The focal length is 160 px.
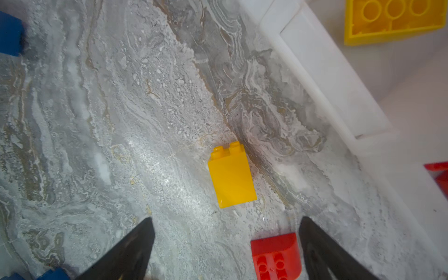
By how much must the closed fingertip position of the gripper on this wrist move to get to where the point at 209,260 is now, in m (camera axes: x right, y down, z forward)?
(-0.017, 0.078, 0.079)

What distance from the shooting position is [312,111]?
0.146m

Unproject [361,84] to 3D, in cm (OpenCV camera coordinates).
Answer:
(8.5, -3.1, 9.8)

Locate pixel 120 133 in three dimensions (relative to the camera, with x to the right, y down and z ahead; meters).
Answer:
(-0.106, -0.003, 0.159)

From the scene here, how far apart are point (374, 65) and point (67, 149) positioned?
0.305m

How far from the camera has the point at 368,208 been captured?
0.513 feet

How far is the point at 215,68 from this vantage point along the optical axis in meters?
0.146

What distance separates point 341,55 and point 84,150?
237 millimetres

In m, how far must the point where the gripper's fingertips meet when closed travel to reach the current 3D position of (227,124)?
0.085

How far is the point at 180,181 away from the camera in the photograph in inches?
6.42

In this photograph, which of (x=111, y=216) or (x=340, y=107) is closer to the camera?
(x=340, y=107)

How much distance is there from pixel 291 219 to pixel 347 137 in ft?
0.310

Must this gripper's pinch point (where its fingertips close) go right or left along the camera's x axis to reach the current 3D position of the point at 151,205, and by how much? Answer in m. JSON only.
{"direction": "left", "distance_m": 0.078}

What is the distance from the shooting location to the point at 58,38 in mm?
150

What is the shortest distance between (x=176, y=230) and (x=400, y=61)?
10.17 inches

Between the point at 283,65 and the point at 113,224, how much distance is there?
0.769 ft

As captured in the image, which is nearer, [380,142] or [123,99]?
[380,142]

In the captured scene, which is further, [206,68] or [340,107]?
[206,68]

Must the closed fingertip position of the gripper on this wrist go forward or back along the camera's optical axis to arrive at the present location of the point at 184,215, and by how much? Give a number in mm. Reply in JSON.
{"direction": "forward", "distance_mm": 74}

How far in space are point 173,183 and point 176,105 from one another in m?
0.075

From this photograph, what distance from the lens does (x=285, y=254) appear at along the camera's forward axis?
14.8cm

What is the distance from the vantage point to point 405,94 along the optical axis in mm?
124

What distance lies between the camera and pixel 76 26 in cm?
14.7

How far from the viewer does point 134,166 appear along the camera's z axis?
0.536 ft

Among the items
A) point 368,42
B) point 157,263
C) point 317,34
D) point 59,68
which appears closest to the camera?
point 317,34

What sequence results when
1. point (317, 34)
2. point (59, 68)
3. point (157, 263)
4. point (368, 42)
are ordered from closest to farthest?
point (317, 34) → point (368, 42) → point (59, 68) → point (157, 263)

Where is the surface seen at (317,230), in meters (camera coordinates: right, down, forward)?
(0.046, 0.045, 0.079)
